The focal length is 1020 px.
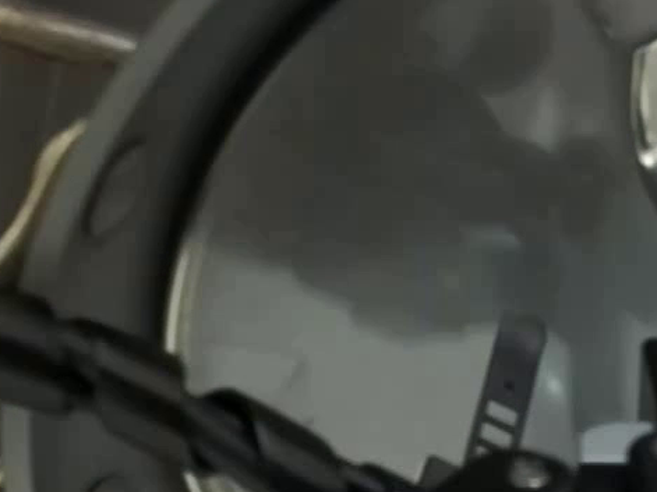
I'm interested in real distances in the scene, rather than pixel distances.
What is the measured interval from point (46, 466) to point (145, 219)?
0.039 m

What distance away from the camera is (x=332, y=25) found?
0.165 m

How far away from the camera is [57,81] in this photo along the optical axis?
202 millimetres

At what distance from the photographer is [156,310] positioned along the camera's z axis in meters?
0.178

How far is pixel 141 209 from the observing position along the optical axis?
0.163m

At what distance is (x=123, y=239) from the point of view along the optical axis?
0.161 m

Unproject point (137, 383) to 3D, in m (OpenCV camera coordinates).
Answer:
(-0.023, 0.018, 0.136)

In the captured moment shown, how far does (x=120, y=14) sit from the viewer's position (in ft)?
0.684

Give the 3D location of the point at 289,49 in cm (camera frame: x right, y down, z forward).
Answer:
(-0.5, -3.0, 16.5)

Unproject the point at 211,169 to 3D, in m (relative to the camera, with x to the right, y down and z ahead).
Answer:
(-0.018, -0.012, 0.173)

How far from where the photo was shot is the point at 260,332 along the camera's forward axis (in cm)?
19.4

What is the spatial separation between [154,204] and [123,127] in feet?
0.092

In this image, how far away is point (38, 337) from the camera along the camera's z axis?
0.132 meters

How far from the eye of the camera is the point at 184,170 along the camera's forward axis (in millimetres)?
168
